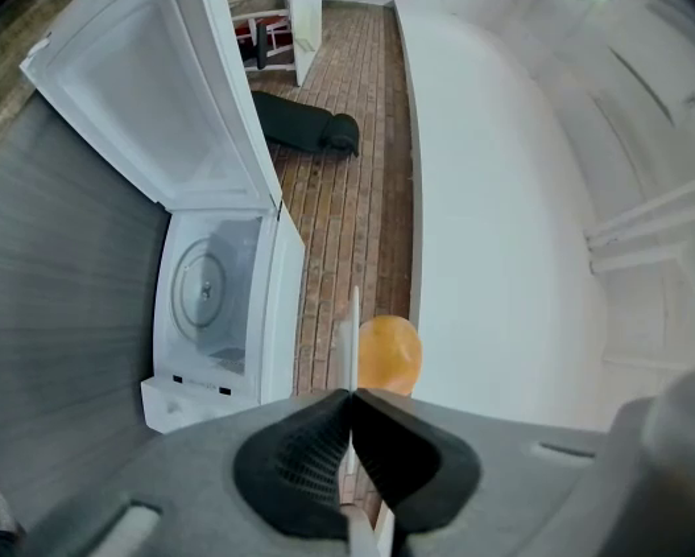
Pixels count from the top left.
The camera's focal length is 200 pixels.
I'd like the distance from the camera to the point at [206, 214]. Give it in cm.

32.7 cm

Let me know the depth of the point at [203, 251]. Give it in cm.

38.9 cm

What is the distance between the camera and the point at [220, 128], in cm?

16.1 cm

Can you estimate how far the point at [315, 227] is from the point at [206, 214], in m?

0.528 m

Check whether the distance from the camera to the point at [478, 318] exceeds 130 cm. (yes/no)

no

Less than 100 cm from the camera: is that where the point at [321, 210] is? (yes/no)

yes

